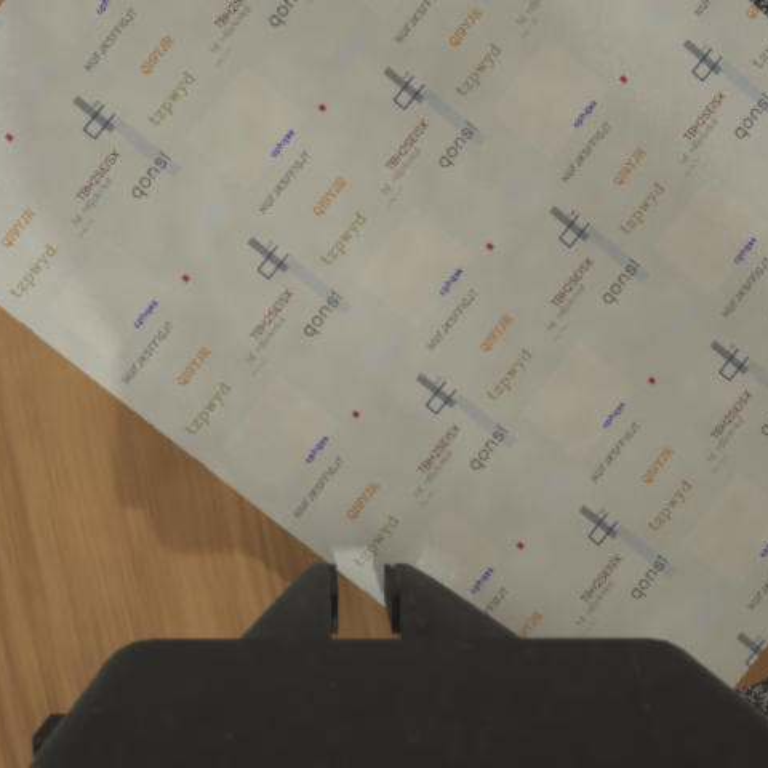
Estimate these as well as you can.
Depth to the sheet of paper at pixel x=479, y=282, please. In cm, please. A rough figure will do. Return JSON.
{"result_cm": 16}
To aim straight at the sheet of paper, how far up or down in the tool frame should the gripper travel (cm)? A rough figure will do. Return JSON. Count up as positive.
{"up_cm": 9}
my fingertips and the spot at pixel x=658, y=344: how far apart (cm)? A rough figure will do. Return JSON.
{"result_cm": 11}
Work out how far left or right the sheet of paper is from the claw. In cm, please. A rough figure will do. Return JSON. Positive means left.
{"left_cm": -4}
